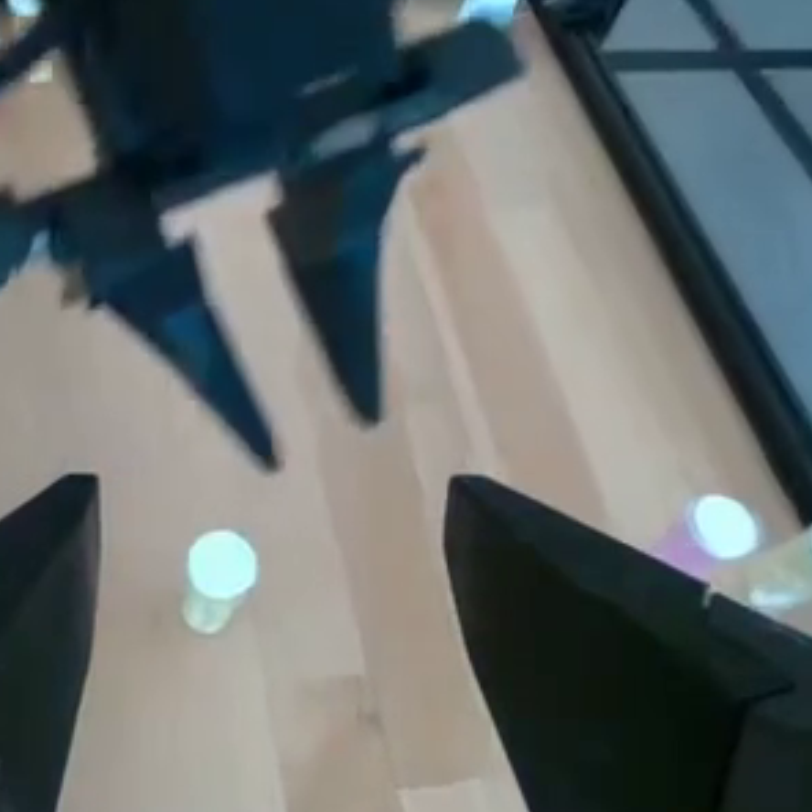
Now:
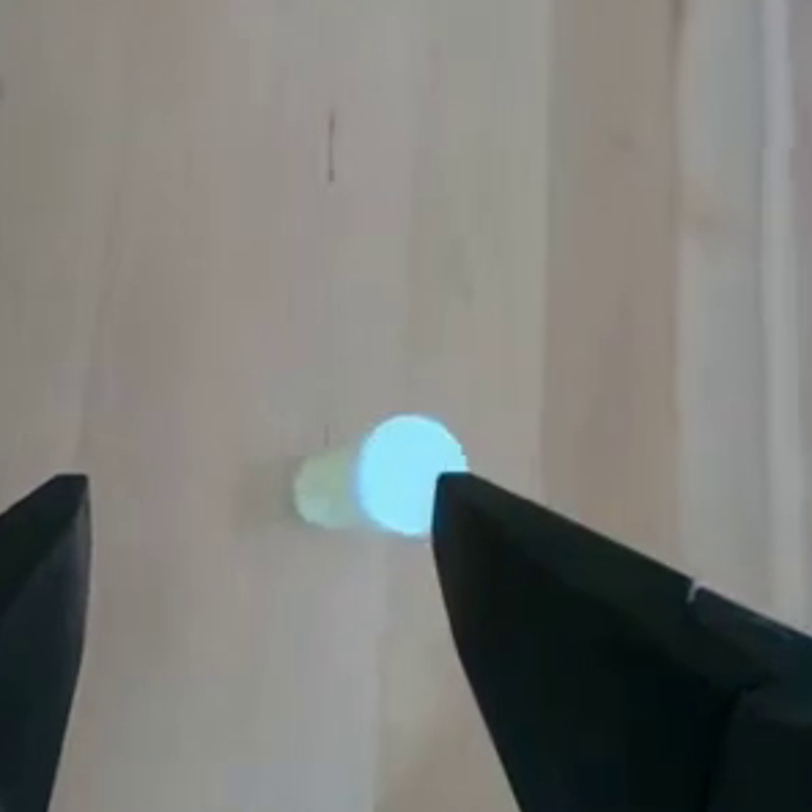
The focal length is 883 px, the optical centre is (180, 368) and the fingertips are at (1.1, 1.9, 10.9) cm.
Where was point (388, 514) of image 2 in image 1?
[215, 589]
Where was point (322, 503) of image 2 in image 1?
[198, 613]
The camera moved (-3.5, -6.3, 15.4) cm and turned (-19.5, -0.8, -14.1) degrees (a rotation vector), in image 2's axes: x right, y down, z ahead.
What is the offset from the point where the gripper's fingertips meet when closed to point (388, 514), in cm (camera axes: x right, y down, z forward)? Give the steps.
Match in image 1: (215, 589)
Lens distortion: small
Without the rotation = (215, 589) rotated by (19.5, 0.8, 14.1) degrees = (209, 290)
Disparity in y = 290 - 514 = -224 px
Pixels from centre = 290 - 368 = -78 px
Depth = (focal length · move down - pixels from centre · move ahead) / disparity = (883 · (-6.3) - (-78) · 15.4) / (-224) = (-5562.9 - (-1201.2)) / (-224) = -4361.7 / (-224) = 19.5 cm
Right of the camera = (x - centre x) · depth / focal length = (388 - 180) · 19.5 / 883 = 4.6 cm
Down from the camera = (y - centre y) · depth / focal length = (514 - 368) · 19.5 / 883 = 3.2 cm
From the fingertips = (right, down, depth) - fingertips = (4.6, 3.2, 19.5) - (1.1, 1.9, 10.9) = (3.5, 1.3, 8.6) cm
Between the fingers? no
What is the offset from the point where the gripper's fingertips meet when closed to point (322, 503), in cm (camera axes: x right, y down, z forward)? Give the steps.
Match in image 1: (198, 613)
Lens distortion: small
Without the rotation = (198, 613) rotated by (19.5, 0.8, 14.1) degrees = (188, 308)
Disparity in y = 308 - 503 = -195 px
Pixels from centre = 308 - 368 = -60 px
Depth = (focal length · move down - pixels from centre · move ahead) / disparity = (883 · (-6.3) - (-60) · 15.4) / (-195) = (-5562.9 - (-924)) / (-195) = -4638.9 / (-195) = 23.8 cm
Right of the camera = (x - centre x) · depth / focal length = (322 - 180) · 23.8 / 883 = 3.8 cm
Down from the camera = (y - centre y) · depth / focal length = (503 - 368) · 23.8 / 883 = 3.6 cm
From the fingertips = (right, down, depth) - fingertips = (3.8, 3.6, 23.8) - (1.1, 1.9, 10.9) = (2.7, 1.7, 12.9) cm
Between the fingers? no
